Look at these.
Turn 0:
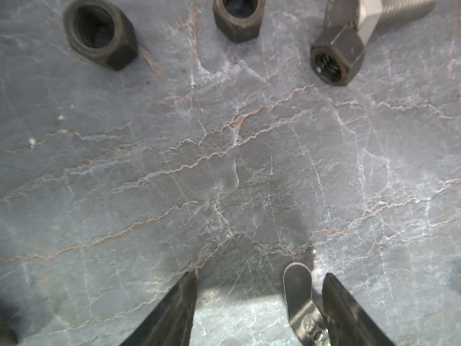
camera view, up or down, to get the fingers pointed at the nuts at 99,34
up
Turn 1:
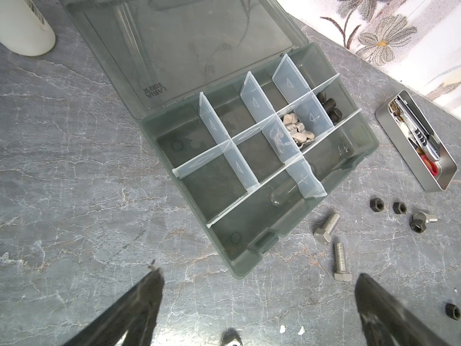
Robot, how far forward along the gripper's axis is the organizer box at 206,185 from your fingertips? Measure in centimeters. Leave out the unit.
16.6
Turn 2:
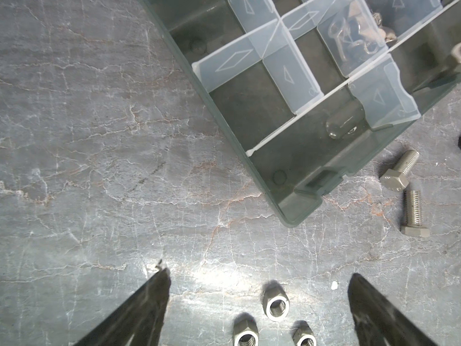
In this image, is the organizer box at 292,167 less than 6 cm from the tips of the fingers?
No
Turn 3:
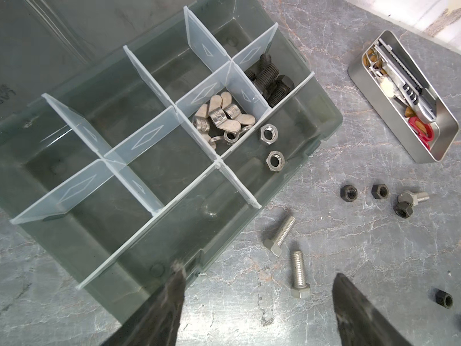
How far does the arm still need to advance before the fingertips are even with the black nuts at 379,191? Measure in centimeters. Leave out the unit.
19.2
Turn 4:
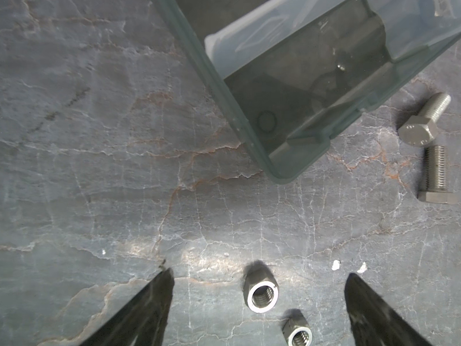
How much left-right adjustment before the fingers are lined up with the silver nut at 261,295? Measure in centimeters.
0.3 right
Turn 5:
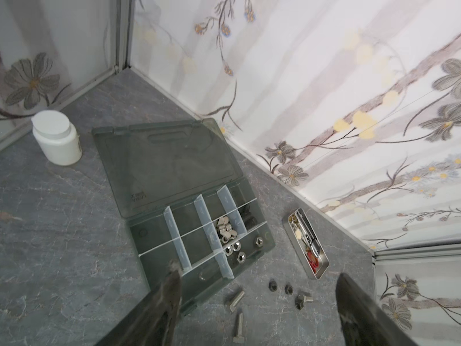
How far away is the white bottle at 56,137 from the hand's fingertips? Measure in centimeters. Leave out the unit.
39.1
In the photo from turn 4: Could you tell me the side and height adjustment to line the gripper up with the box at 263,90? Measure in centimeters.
0.5 right; 7.4 up
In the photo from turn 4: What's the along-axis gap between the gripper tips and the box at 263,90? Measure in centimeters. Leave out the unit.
8.8
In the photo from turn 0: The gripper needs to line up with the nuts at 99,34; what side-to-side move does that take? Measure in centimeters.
6.5 left
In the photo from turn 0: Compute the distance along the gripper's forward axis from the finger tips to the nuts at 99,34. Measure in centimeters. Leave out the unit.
3.4
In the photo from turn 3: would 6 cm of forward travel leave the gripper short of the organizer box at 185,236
Yes
